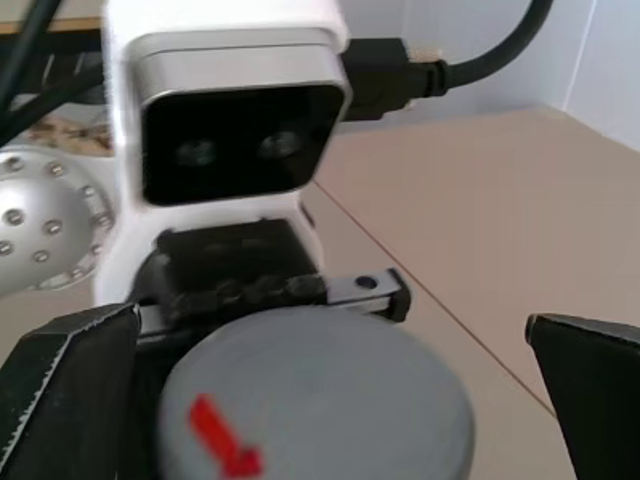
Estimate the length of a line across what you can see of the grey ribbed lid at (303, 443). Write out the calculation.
Physical size ≈ 4.6 cm
Edge pixels: (159, 443), (472, 443)
Size in the image = 472 - 159 = 313 px
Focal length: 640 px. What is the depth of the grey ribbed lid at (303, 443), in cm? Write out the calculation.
Distance = focal length · physical size / size in the image = 640 · 4.6 / 313 = 9.4 cm
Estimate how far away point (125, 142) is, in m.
0.13
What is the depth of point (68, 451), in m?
0.07
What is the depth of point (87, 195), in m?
0.21
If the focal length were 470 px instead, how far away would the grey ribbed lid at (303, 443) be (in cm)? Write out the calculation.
Distance = focal length · physical size / size in the image = 470 · 4.6 / 313 = 6.9 cm
